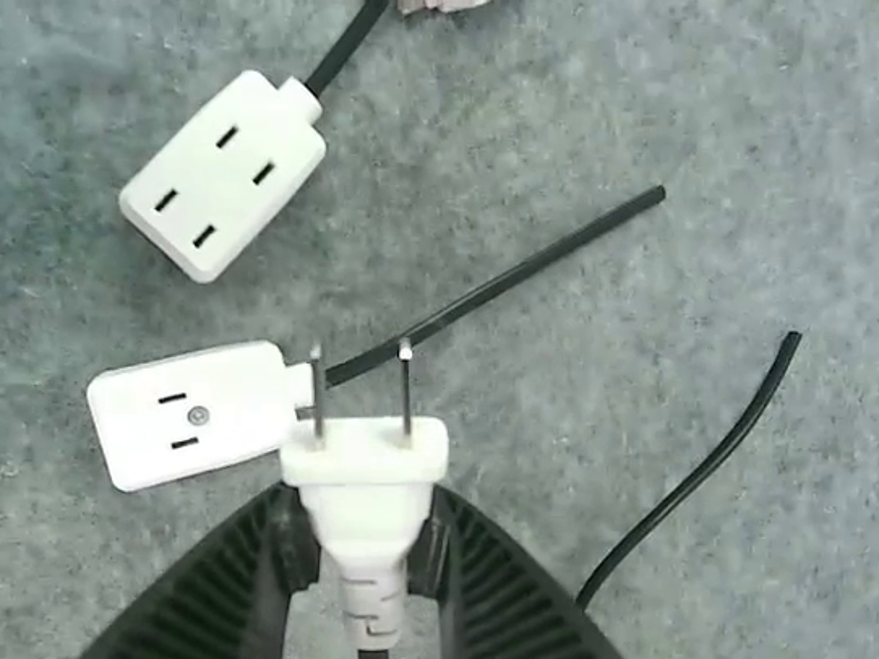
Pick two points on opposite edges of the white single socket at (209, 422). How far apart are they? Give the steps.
Actual size ≈ 3.1 cm
Opposite edges: (191, 353), (221, 468)
Apparent size = sqrt((221 - 191)^2 + (468 - 353)^2) = 119 px
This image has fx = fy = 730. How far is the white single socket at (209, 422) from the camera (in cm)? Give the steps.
Distance from the camera = focal length * actual size / apparent size = 730 * 3.1 / 119 = 19.0 cm
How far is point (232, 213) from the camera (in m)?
0.184
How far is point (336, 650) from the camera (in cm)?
23.0
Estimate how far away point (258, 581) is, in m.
0.105
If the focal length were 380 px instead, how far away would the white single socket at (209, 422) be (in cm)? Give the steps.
Distance from the camera = focal length * actual size / apparent size = 380 * 3.1 / 119 = 9.9 cm
